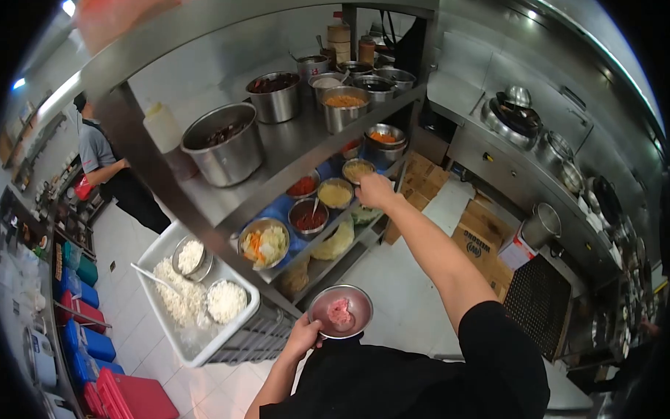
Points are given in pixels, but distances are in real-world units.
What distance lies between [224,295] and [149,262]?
35.3 cm

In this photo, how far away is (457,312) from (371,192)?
33.0 cm

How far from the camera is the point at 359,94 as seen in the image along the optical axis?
1.636 ft

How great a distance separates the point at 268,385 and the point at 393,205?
0.48 m

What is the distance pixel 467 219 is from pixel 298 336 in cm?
161.5

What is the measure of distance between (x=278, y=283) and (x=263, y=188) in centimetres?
57.9

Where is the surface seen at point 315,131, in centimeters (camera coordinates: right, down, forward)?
(-6.5, -25.8, 71.6)

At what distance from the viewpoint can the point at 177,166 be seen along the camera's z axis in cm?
44.8

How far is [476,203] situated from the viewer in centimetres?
170.6

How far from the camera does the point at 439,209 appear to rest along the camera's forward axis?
65.28 inches

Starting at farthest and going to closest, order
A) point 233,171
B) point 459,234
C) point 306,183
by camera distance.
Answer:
point 459,234 → point 306,183 → point 233,171

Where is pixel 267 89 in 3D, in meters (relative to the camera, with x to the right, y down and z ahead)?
(-0.177, -0.324, 0.524)

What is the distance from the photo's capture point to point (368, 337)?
1106mm

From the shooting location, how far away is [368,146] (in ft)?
2.75

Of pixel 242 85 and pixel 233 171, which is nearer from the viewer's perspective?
pixel 233 171

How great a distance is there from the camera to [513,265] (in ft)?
4.11

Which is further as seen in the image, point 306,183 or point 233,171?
point 306,183

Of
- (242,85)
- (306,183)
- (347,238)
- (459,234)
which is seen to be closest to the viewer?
(242,85)

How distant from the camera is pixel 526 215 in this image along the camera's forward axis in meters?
1.14

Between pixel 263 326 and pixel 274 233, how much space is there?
35.0cm

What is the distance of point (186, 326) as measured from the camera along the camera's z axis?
60.1cm

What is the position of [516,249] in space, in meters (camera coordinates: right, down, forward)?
(1.283, 0.254, 1.191)
